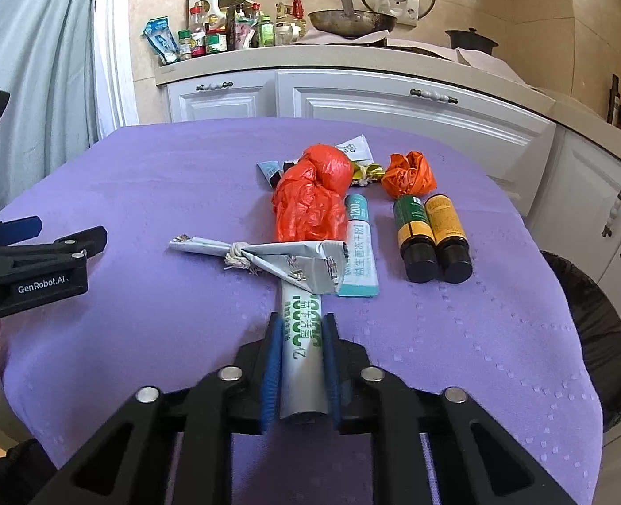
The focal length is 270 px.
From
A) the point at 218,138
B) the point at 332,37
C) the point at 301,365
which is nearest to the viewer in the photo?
the point at 301,365

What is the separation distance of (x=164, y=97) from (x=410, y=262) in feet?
2.984

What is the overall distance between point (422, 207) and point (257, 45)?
0.947 metres

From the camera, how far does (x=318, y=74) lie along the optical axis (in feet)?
1.830

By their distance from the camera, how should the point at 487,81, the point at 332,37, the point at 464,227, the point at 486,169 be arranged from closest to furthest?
the point at 464,227 < the point at 487,81 < the point at 486,169 < the point at 332,37

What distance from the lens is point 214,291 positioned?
5.62 inches

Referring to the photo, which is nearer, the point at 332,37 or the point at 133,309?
the point at 133,309

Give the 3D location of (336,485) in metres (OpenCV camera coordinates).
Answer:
(0.010, 0.081, 0.069)

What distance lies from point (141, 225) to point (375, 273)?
0.188 meters

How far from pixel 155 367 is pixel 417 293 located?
14.1 cm

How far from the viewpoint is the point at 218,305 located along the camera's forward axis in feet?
0.445

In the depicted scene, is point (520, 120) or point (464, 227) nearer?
point (464, 227)

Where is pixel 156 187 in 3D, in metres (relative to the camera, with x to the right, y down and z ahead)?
(-0.164, -0.070, 0.254)

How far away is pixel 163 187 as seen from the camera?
0.254 meters

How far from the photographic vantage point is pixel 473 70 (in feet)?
1.566

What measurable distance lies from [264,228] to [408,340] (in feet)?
0.400

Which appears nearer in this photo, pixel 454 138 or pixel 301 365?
pixel 301 365

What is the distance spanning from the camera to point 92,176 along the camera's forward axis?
0.309 meters

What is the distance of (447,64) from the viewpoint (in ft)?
1.606

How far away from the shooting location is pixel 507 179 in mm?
601

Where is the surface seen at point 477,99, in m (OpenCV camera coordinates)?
(0.411, -0.375, 0.497)

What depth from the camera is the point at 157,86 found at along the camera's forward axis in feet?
2.164

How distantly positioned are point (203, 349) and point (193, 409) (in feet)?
0.191
